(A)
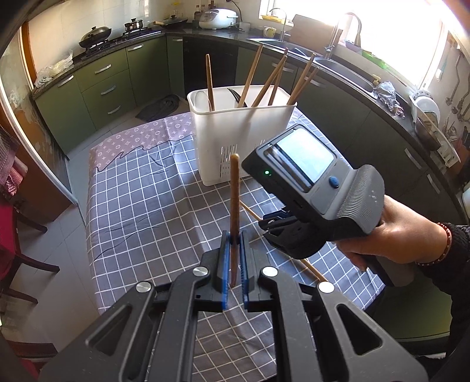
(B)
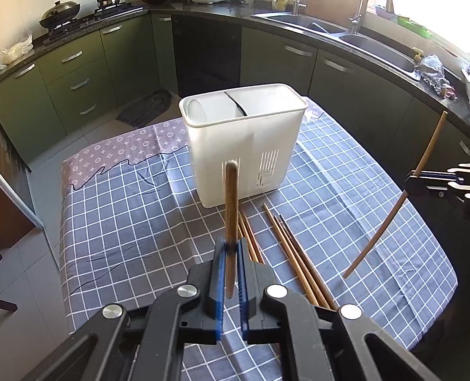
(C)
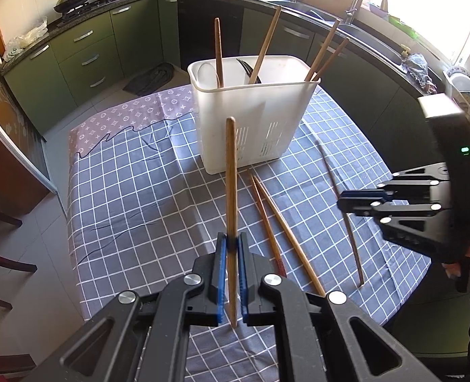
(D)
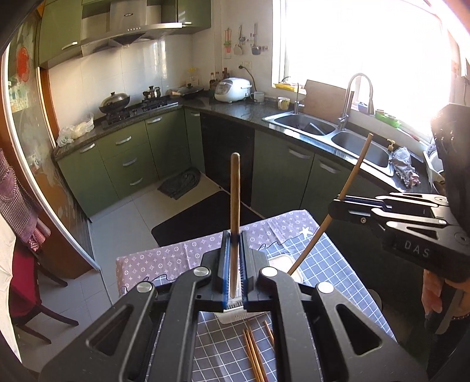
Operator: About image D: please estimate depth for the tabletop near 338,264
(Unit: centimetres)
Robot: 40.2 centimetres
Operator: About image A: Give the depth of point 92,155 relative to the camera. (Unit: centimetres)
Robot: 35.3 centimetres
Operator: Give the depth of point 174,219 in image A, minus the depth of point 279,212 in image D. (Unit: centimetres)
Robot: -93.1 centimetres
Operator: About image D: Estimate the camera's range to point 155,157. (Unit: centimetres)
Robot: 159.9 centimetres
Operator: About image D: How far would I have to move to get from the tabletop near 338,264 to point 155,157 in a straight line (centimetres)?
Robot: 166.9 centimetres
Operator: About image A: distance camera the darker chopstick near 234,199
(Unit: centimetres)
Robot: 10.9 centimetres
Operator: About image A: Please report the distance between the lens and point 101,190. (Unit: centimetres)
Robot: 29.5 centimetres
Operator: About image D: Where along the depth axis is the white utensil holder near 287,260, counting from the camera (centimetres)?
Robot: 27.1 centimetres
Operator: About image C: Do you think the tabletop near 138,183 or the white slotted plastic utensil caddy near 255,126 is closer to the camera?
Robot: The white slotted plastic utensil caddy
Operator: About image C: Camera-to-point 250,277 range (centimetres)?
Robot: 8.3 centimetres
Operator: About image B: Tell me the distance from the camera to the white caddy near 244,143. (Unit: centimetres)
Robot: 26.7 centimetres
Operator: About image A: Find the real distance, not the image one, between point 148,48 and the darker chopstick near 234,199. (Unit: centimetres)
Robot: 174.8 centimetres
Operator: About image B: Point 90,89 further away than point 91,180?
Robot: Yes
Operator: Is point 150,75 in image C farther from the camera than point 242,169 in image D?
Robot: Yes
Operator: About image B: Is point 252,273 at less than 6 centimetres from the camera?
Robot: No
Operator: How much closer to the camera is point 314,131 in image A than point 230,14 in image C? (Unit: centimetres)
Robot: 36.5 centimetres
